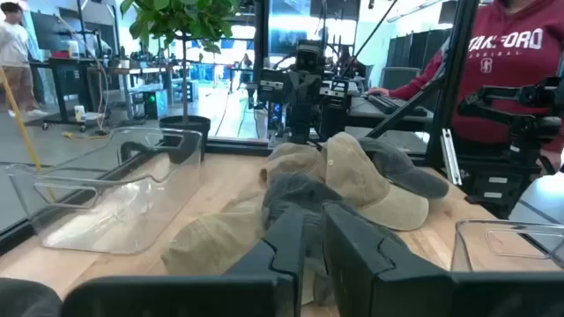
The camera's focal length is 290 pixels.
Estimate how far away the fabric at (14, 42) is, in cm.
337.9
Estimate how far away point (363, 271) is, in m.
0.07
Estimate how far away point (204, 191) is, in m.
0.55
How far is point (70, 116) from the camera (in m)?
3.94
